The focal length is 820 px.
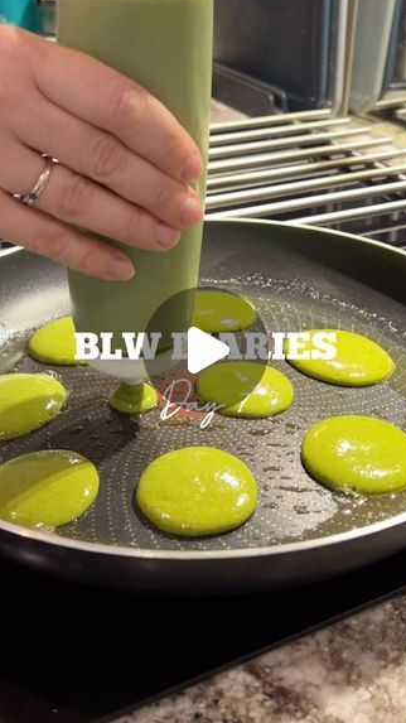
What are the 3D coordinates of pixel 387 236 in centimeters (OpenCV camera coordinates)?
(22, -15, 97)

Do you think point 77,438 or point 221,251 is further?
point 221,251

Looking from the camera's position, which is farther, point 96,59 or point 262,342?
point 262,342

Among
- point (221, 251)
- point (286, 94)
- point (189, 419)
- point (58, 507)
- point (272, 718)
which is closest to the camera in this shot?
point (272, 718)

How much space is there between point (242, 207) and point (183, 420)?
0.43 m

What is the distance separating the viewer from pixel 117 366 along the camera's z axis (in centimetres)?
64

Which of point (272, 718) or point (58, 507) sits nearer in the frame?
point (272, 718)

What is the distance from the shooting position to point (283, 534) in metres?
0.55

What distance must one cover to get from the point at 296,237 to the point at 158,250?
1.19 ft

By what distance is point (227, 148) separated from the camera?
1.08 m

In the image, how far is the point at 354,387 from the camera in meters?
0.70

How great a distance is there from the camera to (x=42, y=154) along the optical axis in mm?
467

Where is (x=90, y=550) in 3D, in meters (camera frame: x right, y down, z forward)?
(-0.06, 0.10, 0.43)

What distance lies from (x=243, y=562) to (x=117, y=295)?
0.21 m

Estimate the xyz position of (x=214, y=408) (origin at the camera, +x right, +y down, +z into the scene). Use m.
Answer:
(0.01, 0.04, 0.67)

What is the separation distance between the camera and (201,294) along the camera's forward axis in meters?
0.80

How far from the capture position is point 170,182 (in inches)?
18.6

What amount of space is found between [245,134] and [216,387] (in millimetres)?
556

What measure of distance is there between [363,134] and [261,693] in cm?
93

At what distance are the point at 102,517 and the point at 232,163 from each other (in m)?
0.62

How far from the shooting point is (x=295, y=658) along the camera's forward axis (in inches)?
18.2

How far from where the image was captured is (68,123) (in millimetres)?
447

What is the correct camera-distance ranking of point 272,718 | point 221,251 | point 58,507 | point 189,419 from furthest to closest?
1. point 221,251
2. point 189,419
3. point 58,507
4. point 272,718
